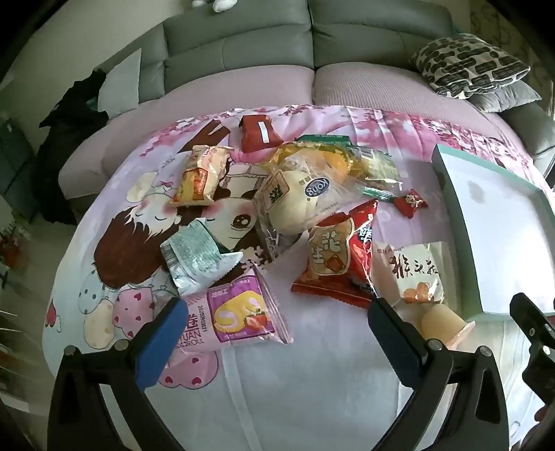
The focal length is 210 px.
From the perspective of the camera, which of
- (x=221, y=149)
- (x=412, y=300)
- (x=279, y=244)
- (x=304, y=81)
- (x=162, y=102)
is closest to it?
(x=412, y=300)

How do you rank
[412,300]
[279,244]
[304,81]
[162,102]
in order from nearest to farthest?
1. [412,300]
2. [279,244]
3. [304,81]
4. [162,102]

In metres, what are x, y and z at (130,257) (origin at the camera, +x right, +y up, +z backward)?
(-0.177, -0.023, -0.214)

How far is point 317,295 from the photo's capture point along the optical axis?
169 millimetres

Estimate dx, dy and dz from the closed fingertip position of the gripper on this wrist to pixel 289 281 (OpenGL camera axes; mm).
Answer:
(11, -2, -51)

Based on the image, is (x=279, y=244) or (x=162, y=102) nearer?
(x=279, y=244)

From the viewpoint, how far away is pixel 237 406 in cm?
12.5

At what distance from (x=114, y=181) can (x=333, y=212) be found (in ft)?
1.32

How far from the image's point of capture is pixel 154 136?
0.40 m

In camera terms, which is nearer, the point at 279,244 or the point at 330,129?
the point at 279,244

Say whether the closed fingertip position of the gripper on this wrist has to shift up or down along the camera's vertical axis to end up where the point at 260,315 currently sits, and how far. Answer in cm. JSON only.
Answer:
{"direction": "down", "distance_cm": 1.9}

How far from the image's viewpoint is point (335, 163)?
0.655 ft

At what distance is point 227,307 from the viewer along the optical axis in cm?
14.1

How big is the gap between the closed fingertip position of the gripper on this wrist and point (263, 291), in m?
0.03

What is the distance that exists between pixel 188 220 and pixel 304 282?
0.512 ft

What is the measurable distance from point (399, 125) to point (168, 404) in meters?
0.49

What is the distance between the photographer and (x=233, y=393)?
0.13 m

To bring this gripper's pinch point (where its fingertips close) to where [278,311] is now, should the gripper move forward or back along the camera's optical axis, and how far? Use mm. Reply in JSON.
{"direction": "forward", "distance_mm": 23}

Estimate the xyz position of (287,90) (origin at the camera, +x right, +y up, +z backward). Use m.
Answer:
(0.028, 0.406, -0.480)

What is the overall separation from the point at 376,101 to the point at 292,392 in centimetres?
53.6

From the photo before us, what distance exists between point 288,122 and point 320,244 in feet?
0.89

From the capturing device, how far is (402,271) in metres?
0.15

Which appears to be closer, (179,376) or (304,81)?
(179,376)

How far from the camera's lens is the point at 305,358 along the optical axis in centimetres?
14.3

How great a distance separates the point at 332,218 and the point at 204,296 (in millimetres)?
113

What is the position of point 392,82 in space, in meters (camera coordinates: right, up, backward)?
(0.334, 0.450, -0.420)

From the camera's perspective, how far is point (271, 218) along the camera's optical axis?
6.83 inches
